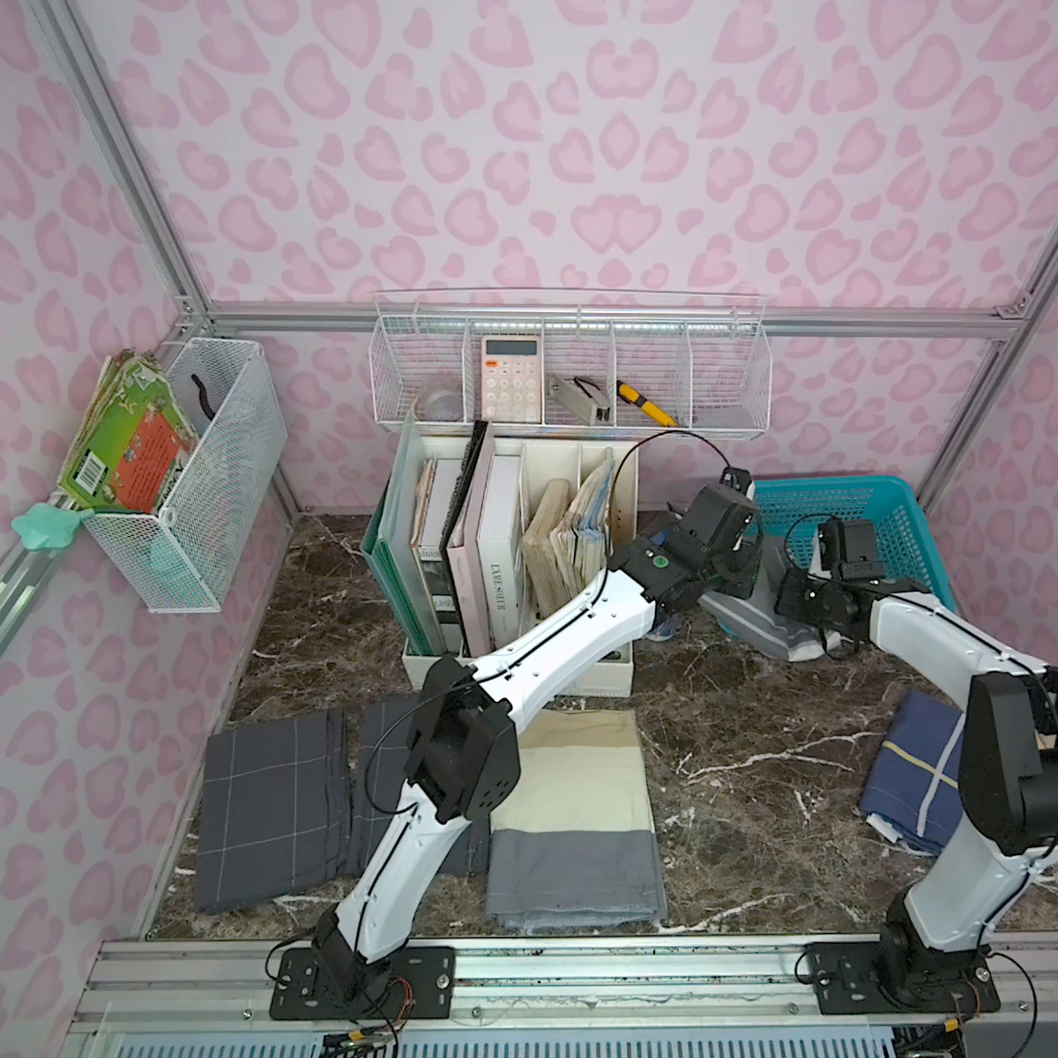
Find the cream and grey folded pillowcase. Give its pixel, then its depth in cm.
(581, 852), 83.0 cm
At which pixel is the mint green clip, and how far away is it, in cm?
(41, 531), 63.2 cm
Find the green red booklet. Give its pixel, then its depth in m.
(135, 438), 0.748 m
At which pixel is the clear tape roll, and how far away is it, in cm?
(445, 407), 100.0 cm
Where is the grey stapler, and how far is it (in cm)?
(578, 392), 100.9 cm
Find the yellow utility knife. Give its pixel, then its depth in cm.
(651, 409), 99.6 cm
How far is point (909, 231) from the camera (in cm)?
90.0
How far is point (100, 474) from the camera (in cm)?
70.2
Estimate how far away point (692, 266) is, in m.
0.935
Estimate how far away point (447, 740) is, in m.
0.579
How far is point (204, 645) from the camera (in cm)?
100.9
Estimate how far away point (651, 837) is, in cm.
84.4
